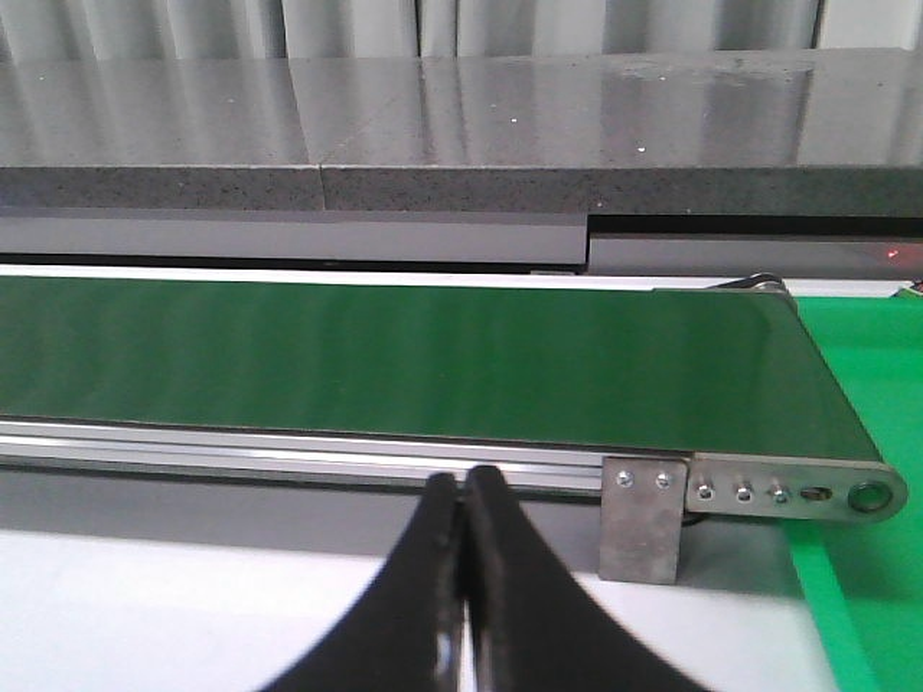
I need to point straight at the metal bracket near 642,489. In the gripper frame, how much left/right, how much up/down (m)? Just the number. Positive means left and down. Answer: (-0.072, 0.093)
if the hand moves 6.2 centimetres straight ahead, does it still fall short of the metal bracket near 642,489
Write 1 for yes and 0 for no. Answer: 1
